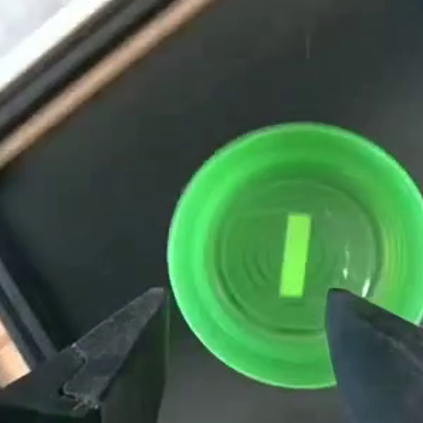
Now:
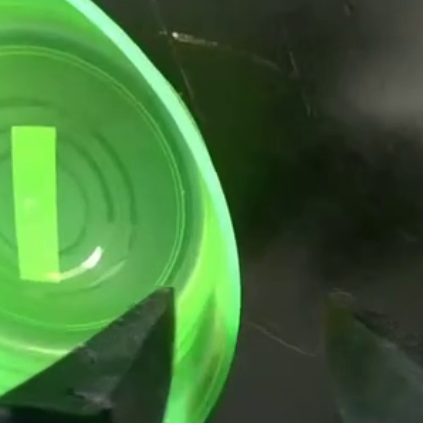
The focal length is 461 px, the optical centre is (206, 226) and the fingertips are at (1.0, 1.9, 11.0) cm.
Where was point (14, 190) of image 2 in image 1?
[285, 246]
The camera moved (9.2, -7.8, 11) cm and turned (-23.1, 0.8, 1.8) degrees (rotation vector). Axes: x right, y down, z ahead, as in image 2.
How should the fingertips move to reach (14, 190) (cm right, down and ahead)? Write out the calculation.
Same point in image 1: (285, 246)
Lens distortion: small
Without the rotation = (285, 246) rotated by (23.1, -0.8, -1.8) degrees = (281, 50)
Parallax in x = 281 - 14 = 267 px
Pixels from centre = 281 - 206 = 75 px
Depth = (focal length * move right - pixels from centre * move ahead) / parallax = (461 * 9.2 - 75 * 11) / 267 = (4241.2 - 825) / 267 = 3416.2 / 267 = 12.8 cm
Right of the camera = (x - centre x) * depth / focal length = (14 - 206) * 12.8 / 461 = -5.3 cm
Down from the camera = (y - centre y) * depth / focal length = (190 - 226) * 12.8 / 461 = -1.0 cm
From the fingertips = (right, down, depth) - fingertips = (-5.3, -1.0, 12.8) - (1.0, 1.9, 11.0) = (-6.3, -2.9, 1.8) cm
Would the fingertips close on that exact spot? no
